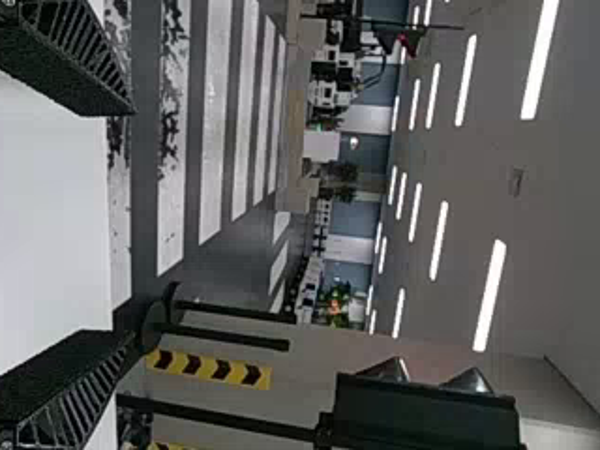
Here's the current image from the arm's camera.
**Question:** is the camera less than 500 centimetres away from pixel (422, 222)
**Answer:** No.

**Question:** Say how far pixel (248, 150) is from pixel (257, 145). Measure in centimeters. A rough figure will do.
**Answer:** 48 centimetres.

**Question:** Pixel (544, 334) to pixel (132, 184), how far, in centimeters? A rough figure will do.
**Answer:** 306 centimetres.

